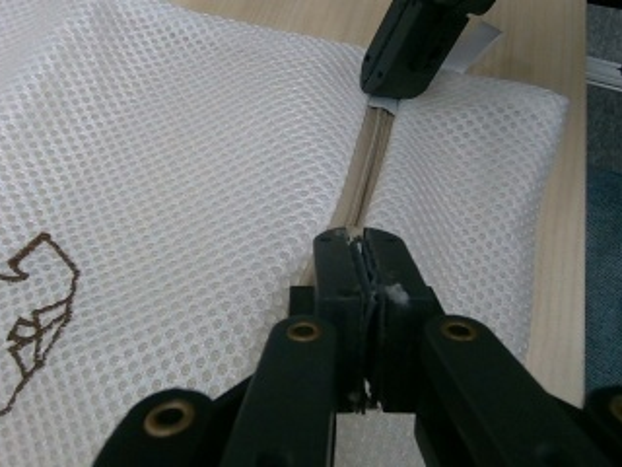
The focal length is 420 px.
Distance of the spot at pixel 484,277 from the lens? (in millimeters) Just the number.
143
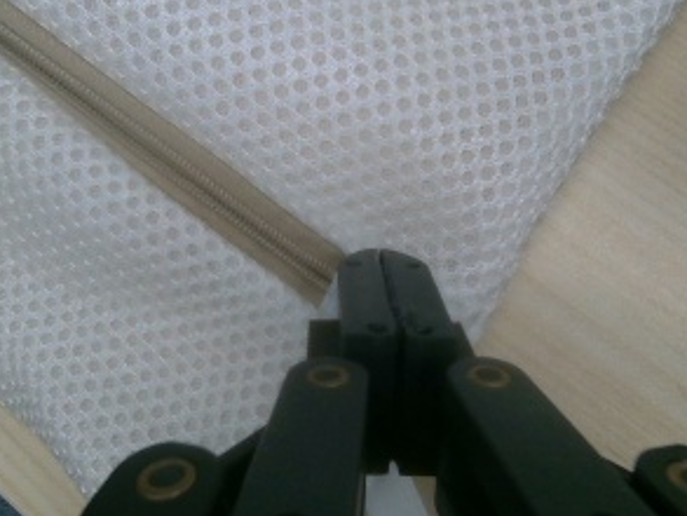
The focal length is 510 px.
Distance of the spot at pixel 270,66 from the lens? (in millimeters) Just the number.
113
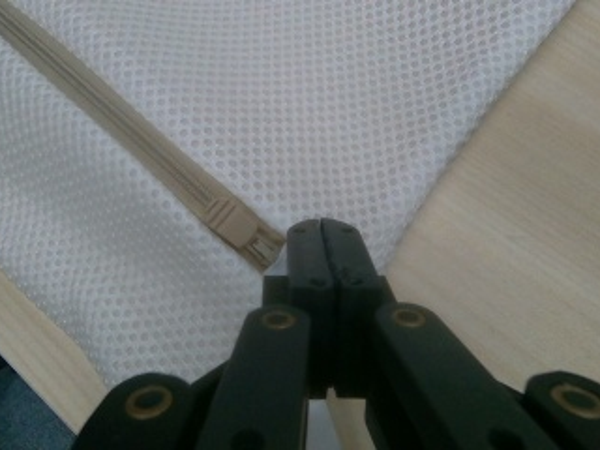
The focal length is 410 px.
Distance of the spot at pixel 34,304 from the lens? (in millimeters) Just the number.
140
